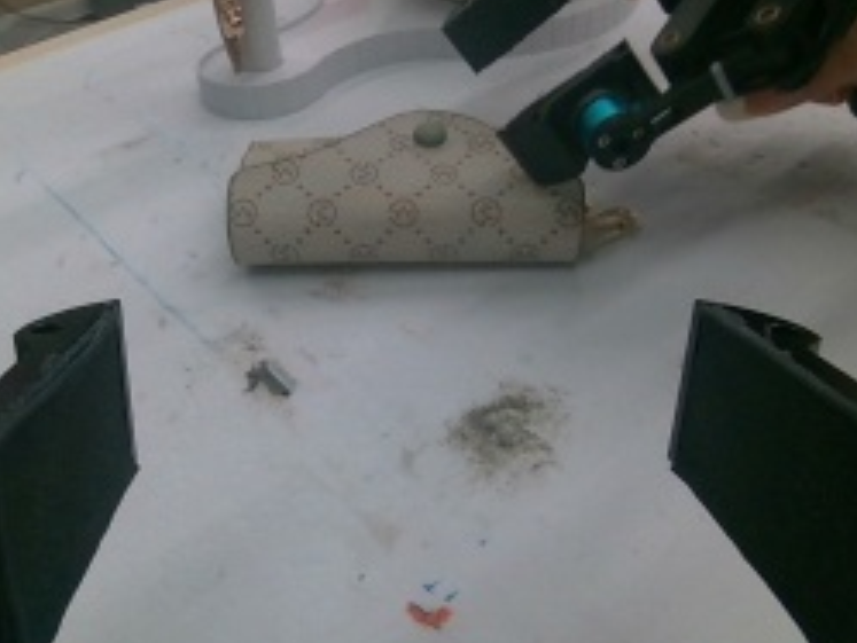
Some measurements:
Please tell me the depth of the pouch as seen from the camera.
225 millimeters
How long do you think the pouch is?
107 millimeters
